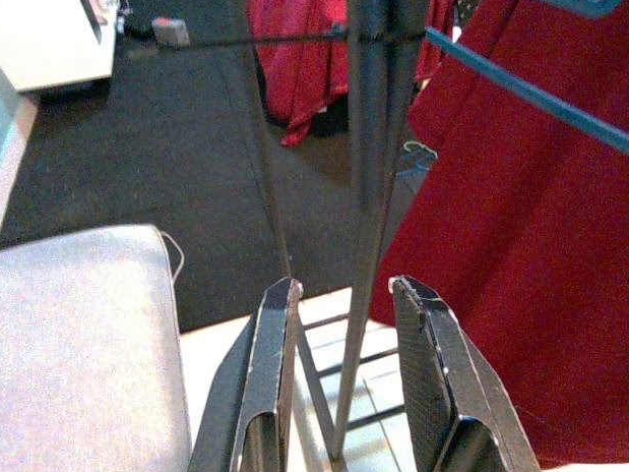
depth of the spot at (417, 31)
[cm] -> 16.7
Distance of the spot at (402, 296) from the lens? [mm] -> 105
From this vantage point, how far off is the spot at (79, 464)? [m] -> 0.520
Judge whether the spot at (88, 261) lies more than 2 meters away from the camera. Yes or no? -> no
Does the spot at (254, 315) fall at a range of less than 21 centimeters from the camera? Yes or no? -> yes
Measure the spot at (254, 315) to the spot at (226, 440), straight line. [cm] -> 2.9
